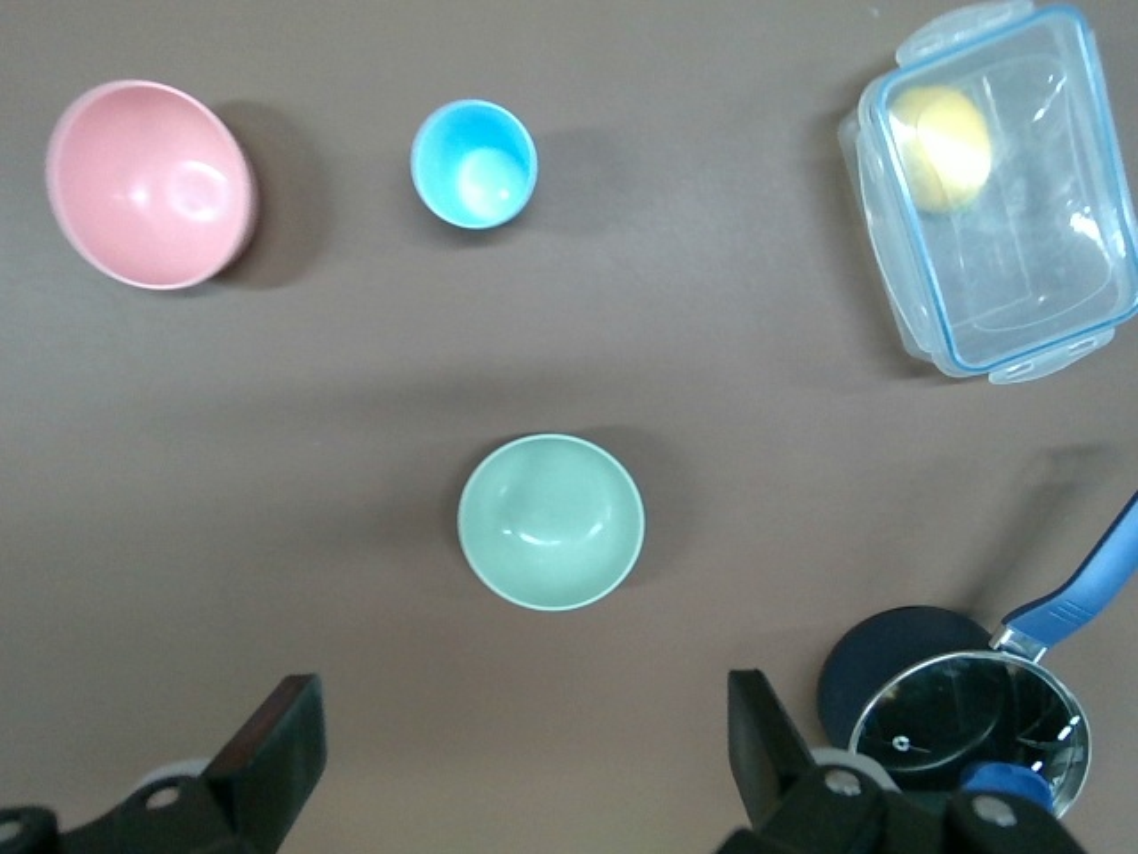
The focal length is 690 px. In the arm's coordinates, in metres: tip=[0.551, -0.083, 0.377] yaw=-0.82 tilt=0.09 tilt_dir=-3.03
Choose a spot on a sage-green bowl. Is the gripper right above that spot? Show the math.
Sage-green bowl: pixel (552, 522)
Spot straight below the gripper: (579, 415)
Gap right in the picture: about -0.023 m
Gap up in the picture: about -0.086 m
Picture right, in the arm's axes = (cos(yaw), sin(yaw)) = (cos(-0.82), sin(-0.82)) = (0.682, -0.731)
Picture up, in the arm's axes = (-sin(yaw), cos(yaw)) = (0.731, 0.682)
Move = gap right * picture right + gap up * picture up = -0.023 * (0.682, -0.731) + (-0.086) * (0.731, 0.682) = (-0.079, -0.042) m
New position = tip + move = (0.551, -0.083) + (-0.079, -0.042) = (0.472, -0.125) m
Length of the move = sqrt((-0.079)^2 + (-0.042)^2) = 0.089 m
Lined up (within 0.02 m)? 0.089 >= 0.02, so no
